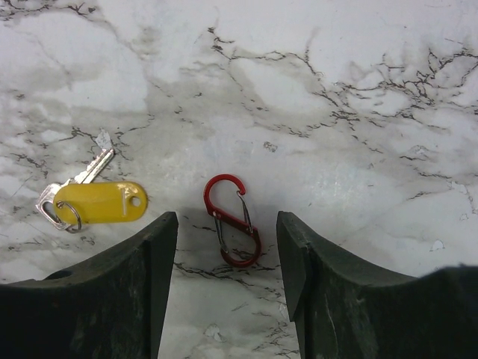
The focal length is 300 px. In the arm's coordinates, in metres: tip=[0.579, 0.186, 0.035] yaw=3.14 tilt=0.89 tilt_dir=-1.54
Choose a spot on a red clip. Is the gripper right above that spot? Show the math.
Red clip: at (244, 226)
Spot straight below the gripper: (228, 214)
Offset right in the image ≈ 0.009 m
Offset up in the image ≈ -0.006 m
Image right, in the arm's axes = (cos(yaw), sin(yaw)) = (cos(3.14), sin(3.14)) = (-1.000, 0.002)
Image up, in the arm's axes = (-sin(yaw), cos(yaw)) = (-0.002, -1.000)
Move = offset right · image right + offset up · image up = 0.009 · (-1.000, 0.002) + (-0.006) · (-0.002, -1.000) = (-0.009, 0.006) m
Goal = tip + move = (0.579, 0.186) + (-0.009, 0.006) = (0.570, 0.192) m
Distance to move = √((-0.009)² + 0.006²) = 0.011 m
Lined up (within 0.02 m)? 0.011 < 0.02, so yes
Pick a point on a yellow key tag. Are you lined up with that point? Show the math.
Yellow key tag: at (107, 202)
Spot straight below the gripper: (228, 214)
Offset right in the image ≈ -0.065 m
Offset up in the image ≈ 0.007 m
Image right, in the arm's axes = (cos(yaw), sin(yaw)) = (cos(3.14), sin(3.14)) = (-1.000, 0.002)
Image up, in the arm's axes = (-sin(yaw), cos(yaw)) = (-0.002, -1.000)
Move = offset right · image right + offset up · image up = -0.065 · (-1.000, 0.002) + 0.007 · (-0.002, -1.000) = (0.065, -0.007) m
Goal = tip + move = (0.579, 0.186) + (0.065, -0.007) = (0.644, 0.179) m
Distance to move = √(0.065² + (-0.007)²) = 0.065 m
Lined up (within 0.02 m)? 0.065 ≥ 0.02, so no
